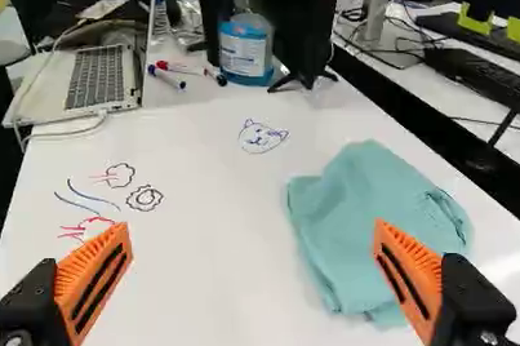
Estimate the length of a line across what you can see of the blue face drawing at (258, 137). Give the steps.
True span ≈ 7.3 cm
Edge pixels: (239, 131), (279, 145)
Span in pixels = √((279 - 239)² + (145 - 131)²) = 42 px
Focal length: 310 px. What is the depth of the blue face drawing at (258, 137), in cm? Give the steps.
Depth = focal length · true span / span in pixels = 310 · 7.3 / 42 = 53.9 cm
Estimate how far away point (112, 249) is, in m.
0.162
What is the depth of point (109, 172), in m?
0.445
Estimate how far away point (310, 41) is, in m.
0.505
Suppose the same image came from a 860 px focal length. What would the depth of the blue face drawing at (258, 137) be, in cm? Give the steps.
Depth = focal length · true span / span in pixels = 860 · 7.3 / 42 = 149.5 cm
